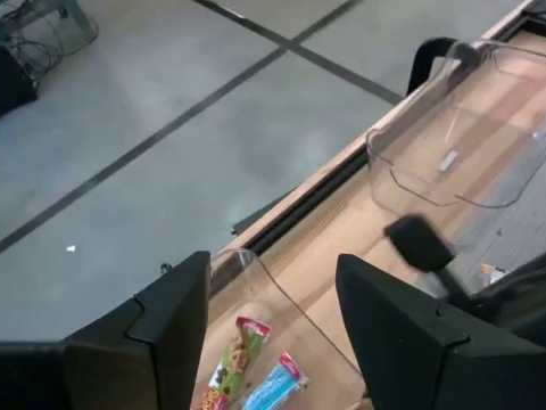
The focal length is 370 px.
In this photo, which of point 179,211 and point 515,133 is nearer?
point 515,133

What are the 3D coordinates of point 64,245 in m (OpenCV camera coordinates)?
(-0.958, 0.185, 1.616)

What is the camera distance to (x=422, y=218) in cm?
24.7

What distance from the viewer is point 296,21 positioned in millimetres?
2382

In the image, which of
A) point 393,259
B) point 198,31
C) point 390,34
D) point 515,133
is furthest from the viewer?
point 198,31

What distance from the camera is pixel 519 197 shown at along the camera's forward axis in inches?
19.60

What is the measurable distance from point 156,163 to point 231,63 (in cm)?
82.6

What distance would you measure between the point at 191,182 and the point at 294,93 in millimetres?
740

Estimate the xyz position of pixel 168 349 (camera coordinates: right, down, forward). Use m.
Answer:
(-0.018, 0.025, 0.064)

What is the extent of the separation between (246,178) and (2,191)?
1353 millimetres

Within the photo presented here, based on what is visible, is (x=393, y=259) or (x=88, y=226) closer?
(x=393, y=259)

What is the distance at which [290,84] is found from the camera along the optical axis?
2.029 metres

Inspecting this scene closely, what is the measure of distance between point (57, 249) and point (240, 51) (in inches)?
60.85

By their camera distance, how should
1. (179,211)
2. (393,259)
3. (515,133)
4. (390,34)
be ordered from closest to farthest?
(393,259), (515,133), (179,211), (390,34)

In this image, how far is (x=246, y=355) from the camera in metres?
0.423

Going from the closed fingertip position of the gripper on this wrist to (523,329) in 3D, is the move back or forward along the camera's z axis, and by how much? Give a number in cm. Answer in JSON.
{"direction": "forward", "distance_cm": 10.4}

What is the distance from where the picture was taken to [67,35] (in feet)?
8.644

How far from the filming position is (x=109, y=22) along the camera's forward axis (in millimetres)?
2727

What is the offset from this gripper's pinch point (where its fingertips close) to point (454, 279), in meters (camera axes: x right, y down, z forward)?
(0.120, 0.030, 0.146)

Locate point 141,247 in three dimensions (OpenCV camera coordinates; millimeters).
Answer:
(-568, 184, 1549)

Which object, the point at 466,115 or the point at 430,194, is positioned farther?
the point at 466,115

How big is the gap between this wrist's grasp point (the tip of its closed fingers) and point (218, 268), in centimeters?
38.4

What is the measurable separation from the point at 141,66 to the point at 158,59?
120 mm

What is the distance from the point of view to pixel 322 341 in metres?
0.427

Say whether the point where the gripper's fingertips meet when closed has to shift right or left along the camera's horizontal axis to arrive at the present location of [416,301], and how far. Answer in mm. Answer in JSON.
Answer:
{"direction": "right", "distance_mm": 27}

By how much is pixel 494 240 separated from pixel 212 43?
2292 millimetres

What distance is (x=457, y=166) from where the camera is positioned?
1.764ft
